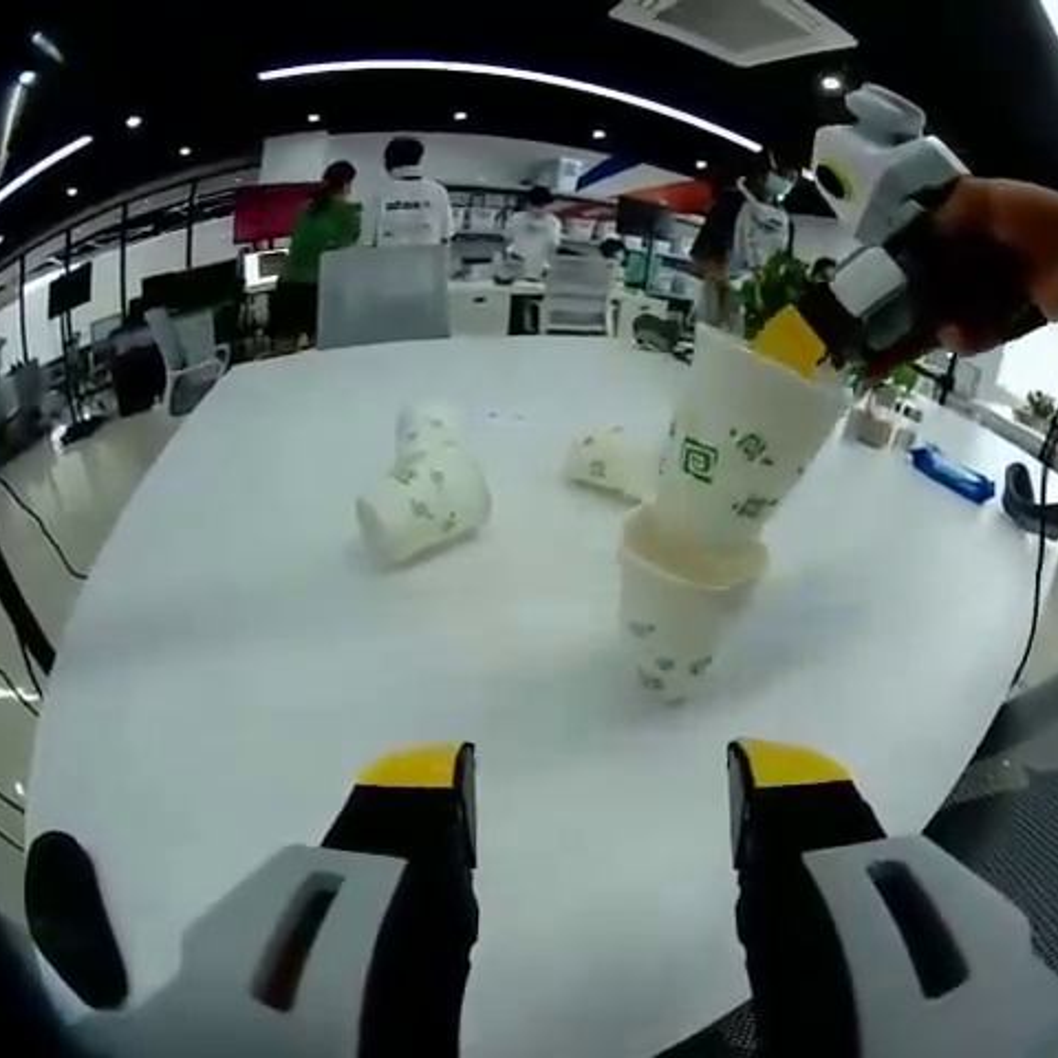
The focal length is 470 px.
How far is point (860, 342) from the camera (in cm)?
18.1
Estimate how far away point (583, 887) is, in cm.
16.1
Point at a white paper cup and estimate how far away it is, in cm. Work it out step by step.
Position in the image: (605, 461)
Edges: (603, 489), (622, 430)
Apparent size = √((622 - 603)² + (489 - 430)²) = 62 px
Actual size ≈ 6.0 cm
Distance = focal length · actual size / apparent size = 470 · 6.0 / 62 = 45.5 cm
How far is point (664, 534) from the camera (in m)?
0.208
